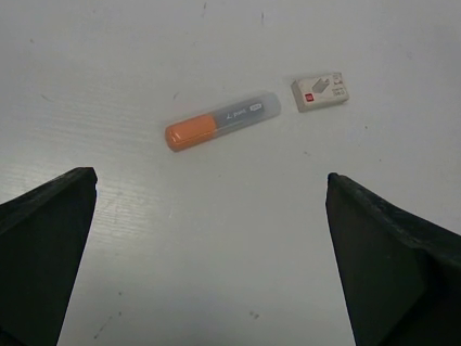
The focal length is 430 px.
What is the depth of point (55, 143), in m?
0.37
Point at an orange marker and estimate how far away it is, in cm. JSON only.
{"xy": [222, 122], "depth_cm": 40.0}
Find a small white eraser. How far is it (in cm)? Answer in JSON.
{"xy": [322, 91], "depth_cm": 43.4}
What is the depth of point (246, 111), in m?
0.41
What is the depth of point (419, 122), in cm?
47.3
